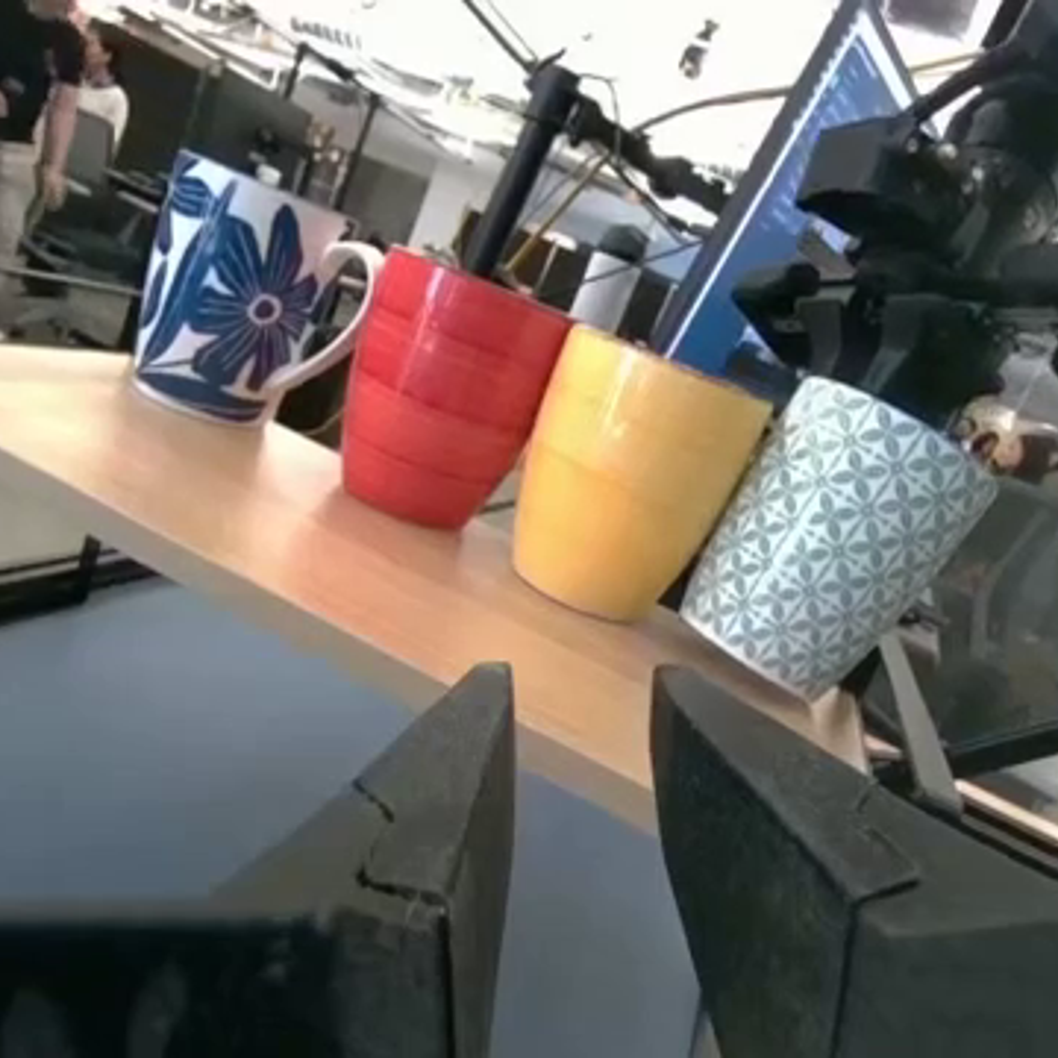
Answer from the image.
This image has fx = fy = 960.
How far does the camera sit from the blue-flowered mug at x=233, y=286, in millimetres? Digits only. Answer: 418
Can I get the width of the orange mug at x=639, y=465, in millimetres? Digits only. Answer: 78
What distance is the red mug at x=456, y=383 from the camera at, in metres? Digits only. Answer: 0.383
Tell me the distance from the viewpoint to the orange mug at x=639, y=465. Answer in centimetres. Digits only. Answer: 35.4
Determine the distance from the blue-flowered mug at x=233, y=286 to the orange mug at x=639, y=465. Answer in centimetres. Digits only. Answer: 19.9
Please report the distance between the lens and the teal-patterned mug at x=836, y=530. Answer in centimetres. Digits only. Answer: 33.2
